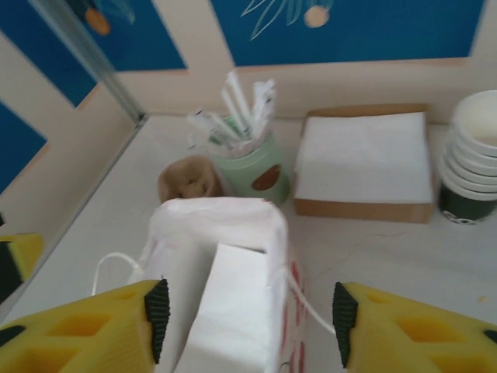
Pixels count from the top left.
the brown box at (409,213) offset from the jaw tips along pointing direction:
320 millimetres
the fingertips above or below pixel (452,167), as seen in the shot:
Below
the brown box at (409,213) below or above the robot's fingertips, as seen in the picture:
Above
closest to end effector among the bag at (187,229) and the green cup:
The bag
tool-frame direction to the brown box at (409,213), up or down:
Down
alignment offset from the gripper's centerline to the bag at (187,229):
66 millimetres to the left; 113 millimetres down
